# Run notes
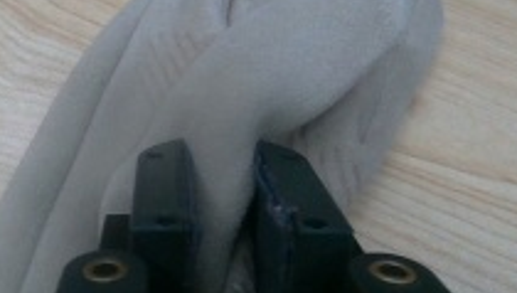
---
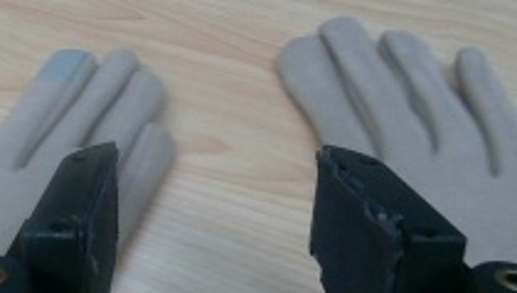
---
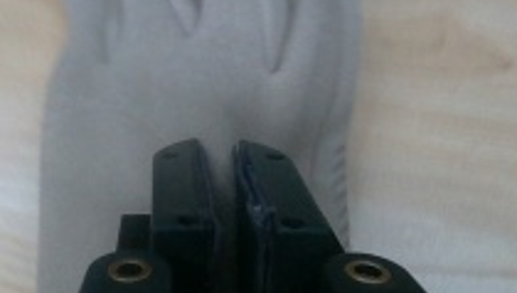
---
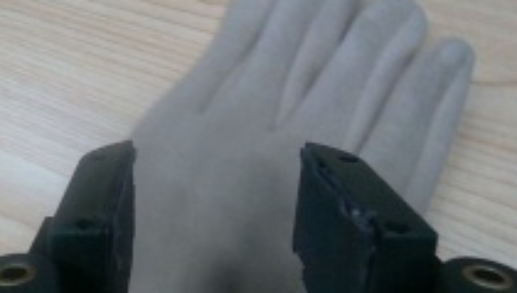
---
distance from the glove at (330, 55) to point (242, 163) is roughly 5.5 cm
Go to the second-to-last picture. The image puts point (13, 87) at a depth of 16.2 cm.
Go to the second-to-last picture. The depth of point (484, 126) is 16.9 cm.
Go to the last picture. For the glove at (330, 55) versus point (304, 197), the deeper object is the glove at (330, 55).
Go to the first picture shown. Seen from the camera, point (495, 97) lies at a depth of 15.0 cm.
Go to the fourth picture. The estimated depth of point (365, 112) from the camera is 17.3 cm.
